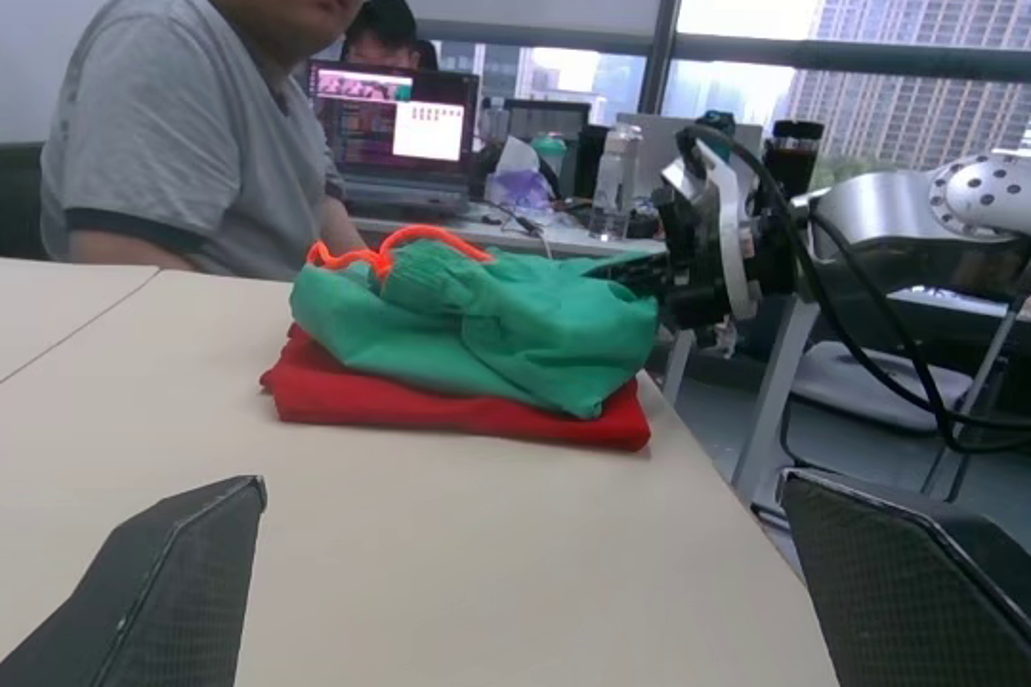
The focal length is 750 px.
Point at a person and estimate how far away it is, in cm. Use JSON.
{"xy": [201, 132], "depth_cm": 80.7}
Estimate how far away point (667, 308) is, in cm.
44.7
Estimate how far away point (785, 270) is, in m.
0.422
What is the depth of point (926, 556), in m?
0.072
